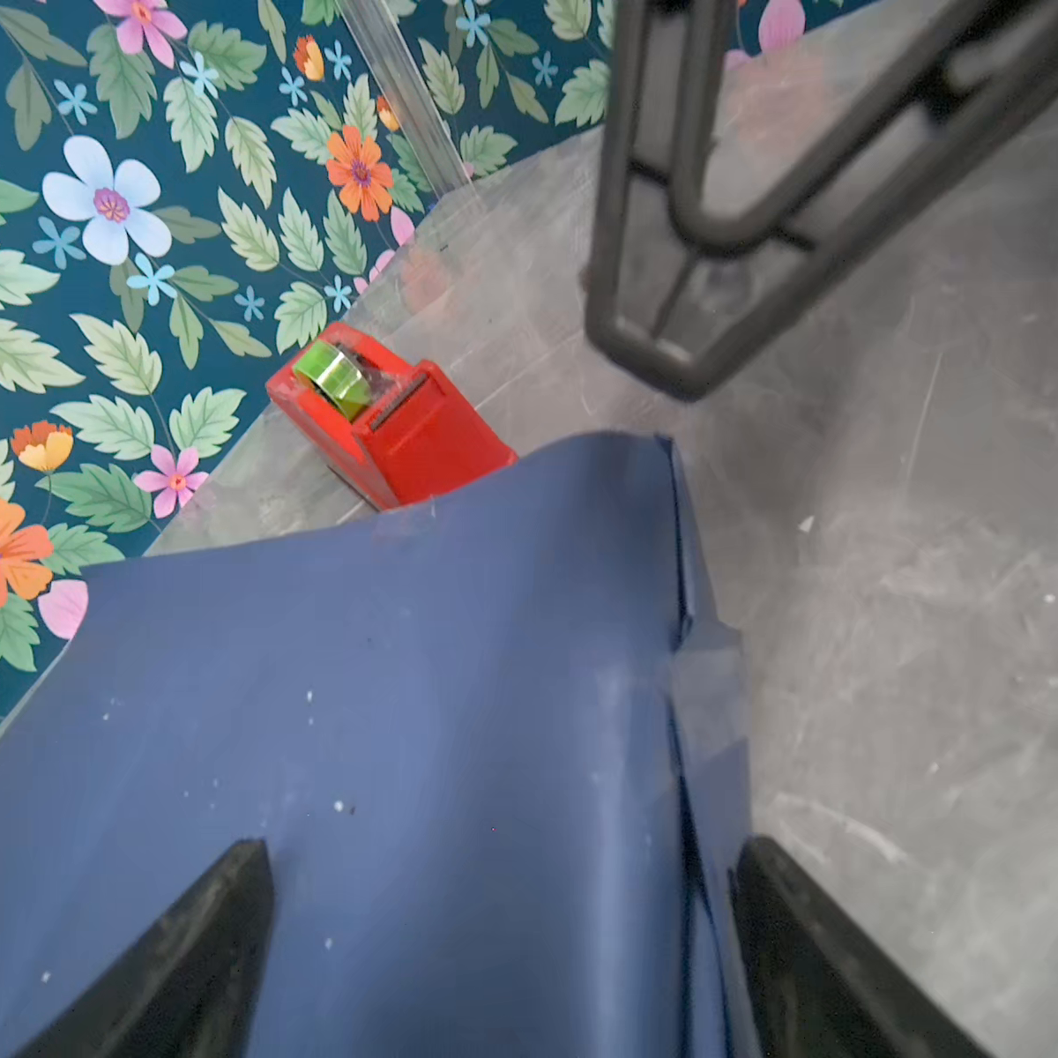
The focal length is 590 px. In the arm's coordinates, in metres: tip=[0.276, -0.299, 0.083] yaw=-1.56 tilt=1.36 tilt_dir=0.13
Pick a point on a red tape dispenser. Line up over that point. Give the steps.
Red tape dispenser: pixel (391, 420)
Where the gripper would land: (661, 993)
Offset right in the image ≈ -0.052 m
Offset up in the image ≈ 0.176 m
Image right, in the arm's axes = (cos(yaw), sin(yaw)) = (cos(-1.56), sin(-1.56)) = (0.011, -1.000)
Image up, in the arm's axes = (-sin(yaw), cos(yaw)) = (1.000, 0.011)
Move = offset right · image right + offset up · image up = -0.052 · (0.011, -1.000) + 0.176 · (1.000, 0.011) = (0.175, 0.054) m
Goal = tip + move = (0.276, -0.299) + (0.175, 0.054) = (0.451, -0.245) m
Distance to move = √(0.175² + 0.054²) = 0.183 m
Lined up before the move (within 0.02 m)? 0.183 ≥ 0.02, so no
